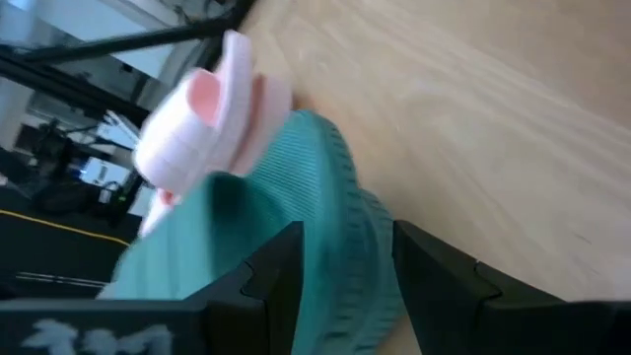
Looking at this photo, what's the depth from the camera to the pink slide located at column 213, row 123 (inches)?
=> 9.0 inches
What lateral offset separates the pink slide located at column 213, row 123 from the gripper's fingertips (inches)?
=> 3.4 inches left
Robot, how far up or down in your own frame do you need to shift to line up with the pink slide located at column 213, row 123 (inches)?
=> 0.5 inches up
